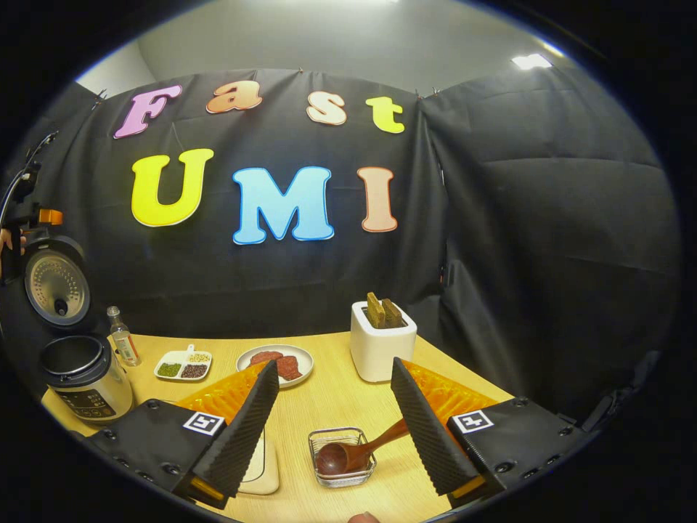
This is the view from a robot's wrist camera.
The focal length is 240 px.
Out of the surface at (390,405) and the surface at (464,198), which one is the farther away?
the surface at (464,198)
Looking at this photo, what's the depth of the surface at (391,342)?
around 45.2 centimeters
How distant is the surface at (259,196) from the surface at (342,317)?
around 61.6 centimeters
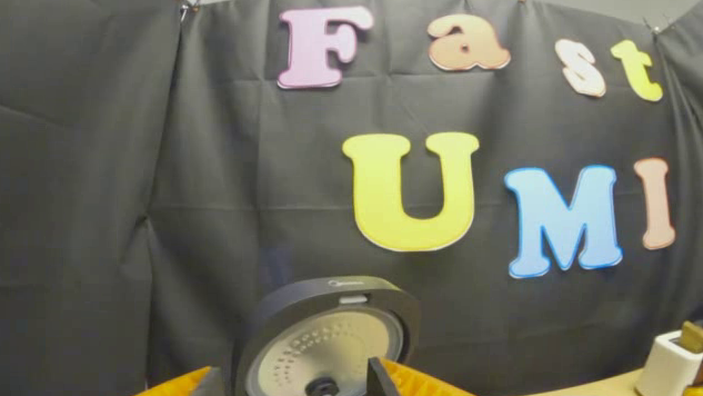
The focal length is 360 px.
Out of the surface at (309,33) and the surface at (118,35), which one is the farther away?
the surface at (309,33)
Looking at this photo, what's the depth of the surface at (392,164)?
around 88.7 centimeters
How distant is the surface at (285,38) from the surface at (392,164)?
around 57.9 centimeters
